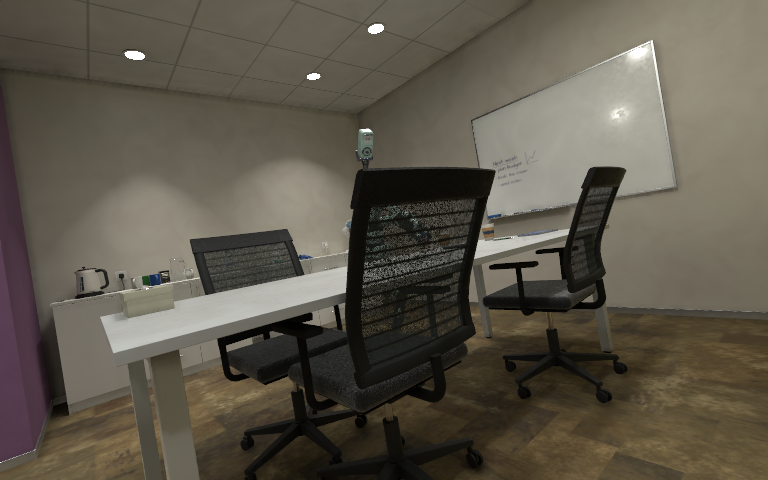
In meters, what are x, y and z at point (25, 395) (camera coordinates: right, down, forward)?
(-1.947, 0.844, 1.941)

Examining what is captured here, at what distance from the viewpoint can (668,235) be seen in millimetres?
2541

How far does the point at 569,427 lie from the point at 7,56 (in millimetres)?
4381

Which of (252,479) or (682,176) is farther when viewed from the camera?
(682,176)

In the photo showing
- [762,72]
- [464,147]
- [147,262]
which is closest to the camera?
[762,72]

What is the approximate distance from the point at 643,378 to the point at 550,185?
5.904 ft

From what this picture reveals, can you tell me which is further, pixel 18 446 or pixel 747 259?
pixel 747 259

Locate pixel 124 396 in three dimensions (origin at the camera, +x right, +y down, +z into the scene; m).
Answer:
(-2.000, 1.206, 2.756)

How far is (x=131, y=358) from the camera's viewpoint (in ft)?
2.02

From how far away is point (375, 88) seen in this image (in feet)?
14.19

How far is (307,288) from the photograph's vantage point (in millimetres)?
1164

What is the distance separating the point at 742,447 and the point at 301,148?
4342 mm

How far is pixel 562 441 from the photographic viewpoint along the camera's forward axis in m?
1.36

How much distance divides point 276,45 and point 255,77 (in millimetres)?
605

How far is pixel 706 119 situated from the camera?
231.8cm

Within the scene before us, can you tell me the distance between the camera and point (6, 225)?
7.080ft

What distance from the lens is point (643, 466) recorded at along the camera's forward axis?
3.831 feet

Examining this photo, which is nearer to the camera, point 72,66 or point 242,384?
point 242,384

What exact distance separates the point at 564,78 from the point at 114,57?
12.117 ft

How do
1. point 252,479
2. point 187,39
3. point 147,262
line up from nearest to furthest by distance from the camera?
1. point 252,479
2. point 187,39
3. point 147,262

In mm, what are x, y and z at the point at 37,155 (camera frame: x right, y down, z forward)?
(-2818, -687, 2908)

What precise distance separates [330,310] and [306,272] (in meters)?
0.51

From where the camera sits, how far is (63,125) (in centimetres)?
303.0
